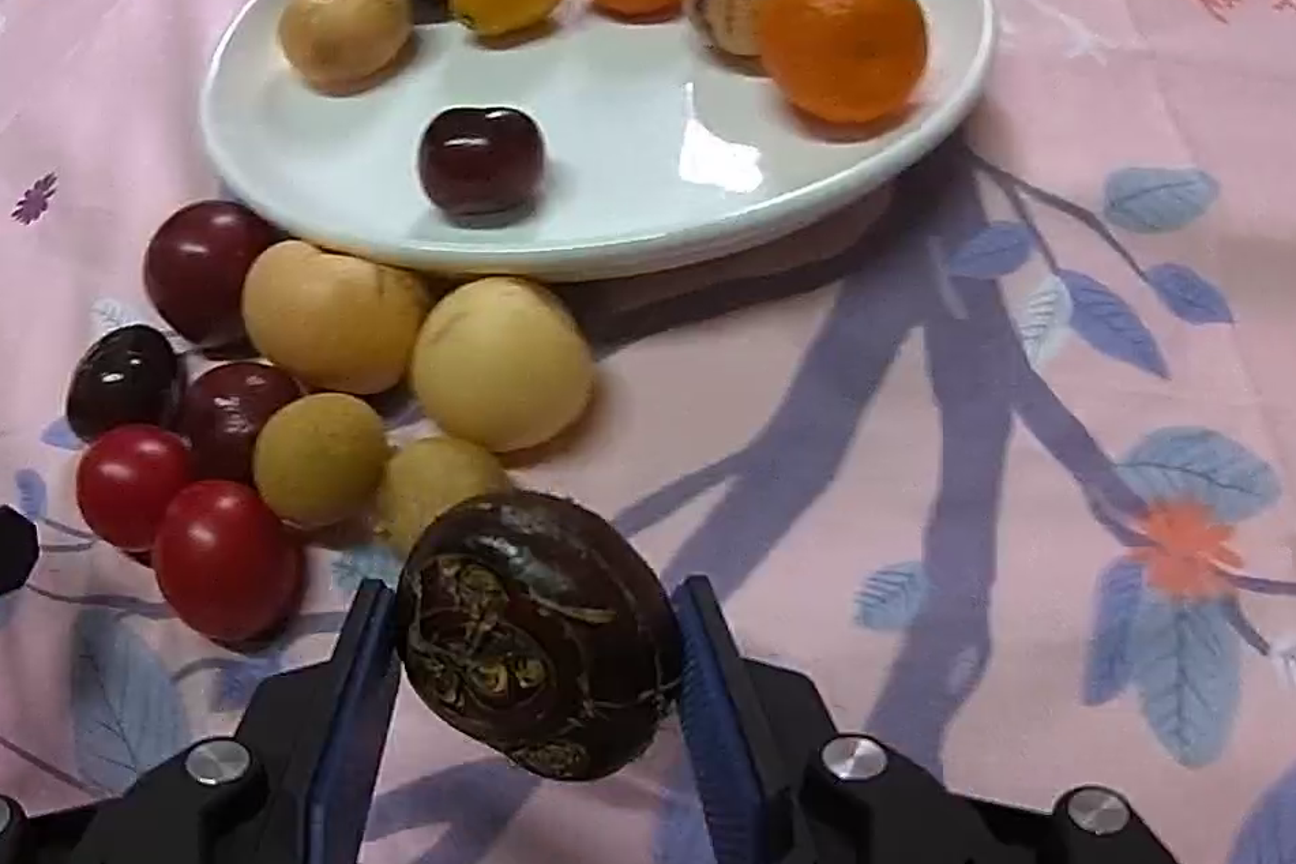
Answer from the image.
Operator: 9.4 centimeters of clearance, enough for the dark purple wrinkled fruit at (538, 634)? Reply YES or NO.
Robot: YES
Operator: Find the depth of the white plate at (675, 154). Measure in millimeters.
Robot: It's roughly 226 millimeters from the lens.
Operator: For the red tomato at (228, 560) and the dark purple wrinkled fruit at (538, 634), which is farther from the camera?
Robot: It's the red tomato.
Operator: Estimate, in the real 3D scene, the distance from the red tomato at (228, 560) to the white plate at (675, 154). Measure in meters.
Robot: My estimate is 0.157 meters.
